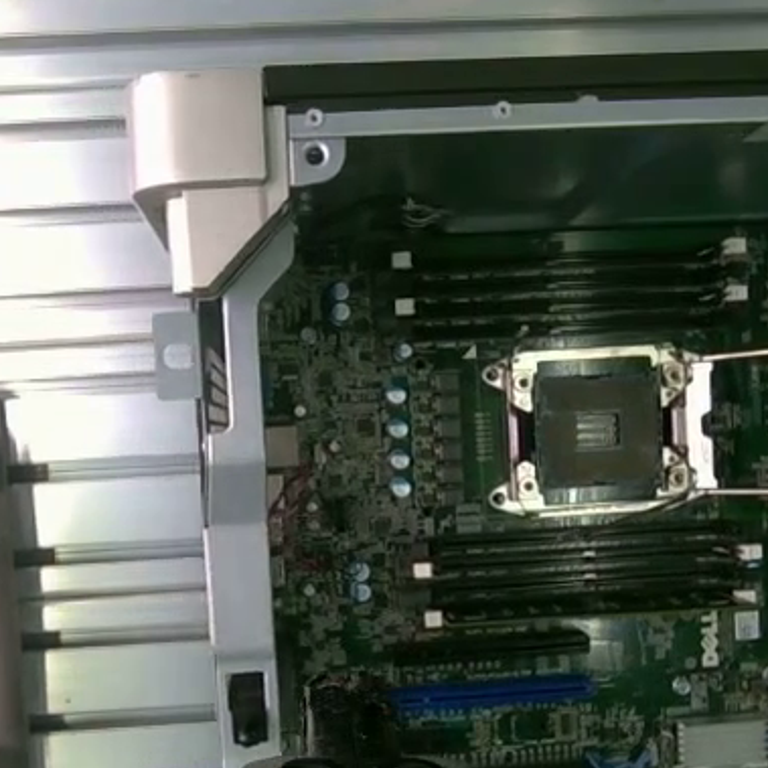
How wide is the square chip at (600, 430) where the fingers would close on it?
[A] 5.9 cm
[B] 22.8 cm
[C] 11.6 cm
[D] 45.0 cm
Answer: [A]
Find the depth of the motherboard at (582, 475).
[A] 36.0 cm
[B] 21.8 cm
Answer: [A]
